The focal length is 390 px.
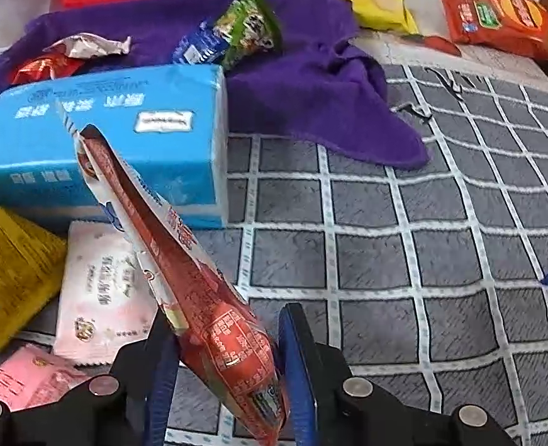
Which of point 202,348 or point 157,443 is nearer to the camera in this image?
point 157,443

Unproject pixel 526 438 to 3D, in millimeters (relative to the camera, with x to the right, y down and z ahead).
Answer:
(112, 92, 122)

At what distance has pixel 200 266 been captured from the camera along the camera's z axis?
4.06 inches

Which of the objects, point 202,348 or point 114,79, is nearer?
point 202,348

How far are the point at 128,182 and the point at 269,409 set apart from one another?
0.077 metres

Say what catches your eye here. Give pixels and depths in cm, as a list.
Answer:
- purple towel (317,82): 23.1 cm
- blue-green packet (236,31): 28.6 cm
- long red-and-white snack packet (185,265): 9.9 cm

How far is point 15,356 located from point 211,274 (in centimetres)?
10.2

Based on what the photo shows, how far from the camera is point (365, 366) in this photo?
0.521ft

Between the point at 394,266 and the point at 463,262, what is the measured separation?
40 millimetres

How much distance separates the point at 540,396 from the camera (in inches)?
5.33

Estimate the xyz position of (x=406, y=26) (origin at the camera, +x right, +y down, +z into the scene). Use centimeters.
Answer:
(15.2, -21.4, 37.3)

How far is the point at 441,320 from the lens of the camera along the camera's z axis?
0.562 feet

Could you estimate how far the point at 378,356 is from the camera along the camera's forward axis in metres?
0.162

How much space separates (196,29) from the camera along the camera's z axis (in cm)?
29.7

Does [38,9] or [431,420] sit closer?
[431,420]

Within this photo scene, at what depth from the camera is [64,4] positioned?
1.238ft

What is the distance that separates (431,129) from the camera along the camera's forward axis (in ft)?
0.849

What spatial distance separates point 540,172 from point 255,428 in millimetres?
265
